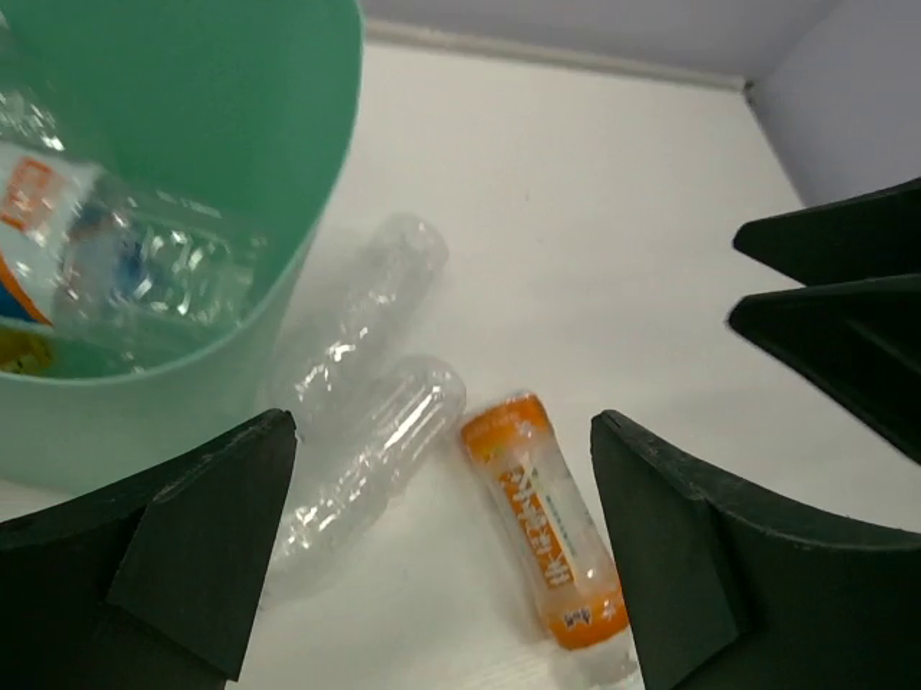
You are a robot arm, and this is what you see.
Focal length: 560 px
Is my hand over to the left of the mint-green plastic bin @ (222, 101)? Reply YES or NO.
NO
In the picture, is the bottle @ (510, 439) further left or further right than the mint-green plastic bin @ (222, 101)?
right
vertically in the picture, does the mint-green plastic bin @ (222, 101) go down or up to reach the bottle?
down
